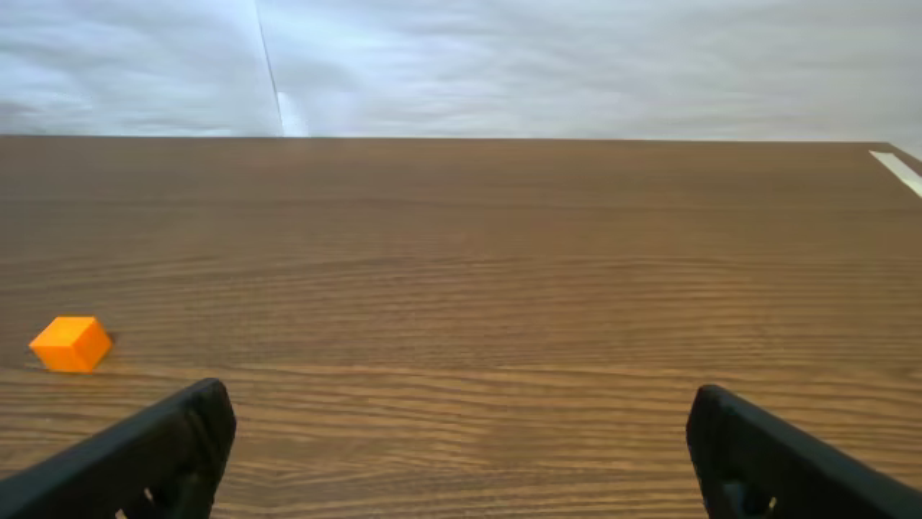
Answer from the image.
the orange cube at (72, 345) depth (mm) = 296
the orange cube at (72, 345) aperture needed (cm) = 4
